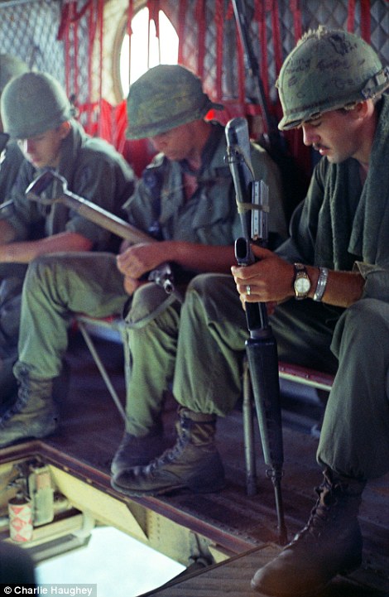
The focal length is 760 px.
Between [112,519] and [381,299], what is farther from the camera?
[112,519]

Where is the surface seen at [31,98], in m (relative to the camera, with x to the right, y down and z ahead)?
(-0.81, -0.99, 3.77)

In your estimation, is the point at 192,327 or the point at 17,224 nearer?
the point at 192,327

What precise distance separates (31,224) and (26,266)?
24 centimetres

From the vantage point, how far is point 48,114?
3748 millimetres

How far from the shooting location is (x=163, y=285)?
285cm

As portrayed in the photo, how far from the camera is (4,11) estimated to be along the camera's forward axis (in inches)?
212

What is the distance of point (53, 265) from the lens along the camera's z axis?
337 centimetres

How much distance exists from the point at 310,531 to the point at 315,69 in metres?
1.35

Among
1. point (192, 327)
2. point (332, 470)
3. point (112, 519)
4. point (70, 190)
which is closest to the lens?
point (332, 470)

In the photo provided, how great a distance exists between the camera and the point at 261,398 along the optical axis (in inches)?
89.4

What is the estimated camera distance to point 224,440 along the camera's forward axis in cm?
346

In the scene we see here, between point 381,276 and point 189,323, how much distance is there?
72cm

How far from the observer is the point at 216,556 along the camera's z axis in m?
2.52

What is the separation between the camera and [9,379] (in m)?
3.82

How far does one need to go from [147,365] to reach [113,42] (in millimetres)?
2476

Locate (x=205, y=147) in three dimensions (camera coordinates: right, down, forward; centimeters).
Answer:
(5, -64, 321)

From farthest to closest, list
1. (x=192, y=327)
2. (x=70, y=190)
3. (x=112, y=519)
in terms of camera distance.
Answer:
(x=70, y=190) > (x=112, y=519) > (x=192, y=327)

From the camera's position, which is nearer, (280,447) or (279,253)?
(280,447)

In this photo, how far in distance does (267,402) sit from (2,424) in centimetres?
164

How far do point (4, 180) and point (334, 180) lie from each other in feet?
7.79

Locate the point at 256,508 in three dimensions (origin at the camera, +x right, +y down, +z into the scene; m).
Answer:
(0.22, 0.75, 2.69)

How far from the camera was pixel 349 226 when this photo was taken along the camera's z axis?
8.43ft
